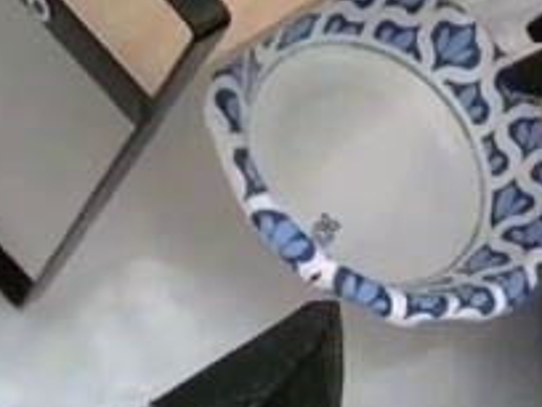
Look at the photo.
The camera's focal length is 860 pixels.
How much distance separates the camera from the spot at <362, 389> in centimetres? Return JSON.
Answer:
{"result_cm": 37.2}
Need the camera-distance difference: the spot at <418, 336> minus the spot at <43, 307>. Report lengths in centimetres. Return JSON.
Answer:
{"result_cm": 6.1}
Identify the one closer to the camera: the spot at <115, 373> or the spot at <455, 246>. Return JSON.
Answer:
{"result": "spot at <115, 373>"}
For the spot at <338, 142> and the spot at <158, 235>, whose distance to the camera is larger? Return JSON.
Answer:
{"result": "spot at <338, 142>"}
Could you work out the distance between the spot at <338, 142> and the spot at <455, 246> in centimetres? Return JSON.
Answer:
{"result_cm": 7.8}
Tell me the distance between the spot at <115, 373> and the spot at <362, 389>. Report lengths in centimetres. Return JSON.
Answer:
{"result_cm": 10.4}
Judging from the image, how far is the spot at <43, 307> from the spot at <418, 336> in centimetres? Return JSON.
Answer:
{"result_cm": 16.2}
